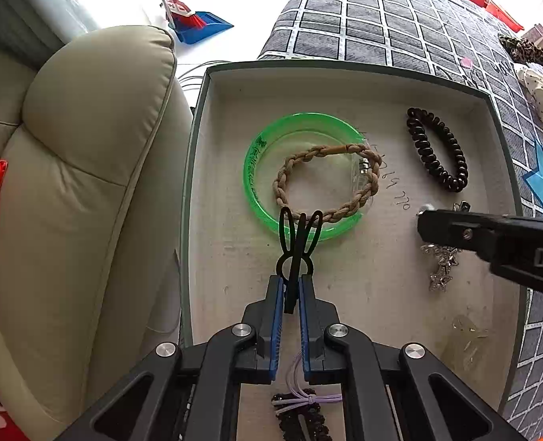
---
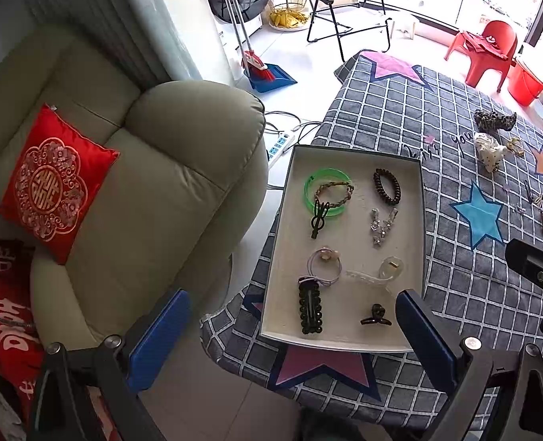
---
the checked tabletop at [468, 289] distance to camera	282 millimetres
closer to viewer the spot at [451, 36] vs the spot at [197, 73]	the spot at [197, 73]
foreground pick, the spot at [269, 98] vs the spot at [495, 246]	the spot at [495, 246]
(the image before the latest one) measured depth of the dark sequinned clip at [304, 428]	112 millimetres
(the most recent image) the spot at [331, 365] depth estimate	289 millimetres
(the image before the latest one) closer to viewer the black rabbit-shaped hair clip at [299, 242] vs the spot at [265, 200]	the black rabbit-shaped hair clip at [299, 242]
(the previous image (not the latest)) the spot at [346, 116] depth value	146 millimetres
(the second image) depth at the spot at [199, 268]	632 millimetres
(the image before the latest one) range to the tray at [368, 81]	133 millimetres
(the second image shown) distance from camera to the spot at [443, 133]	382 millimetres
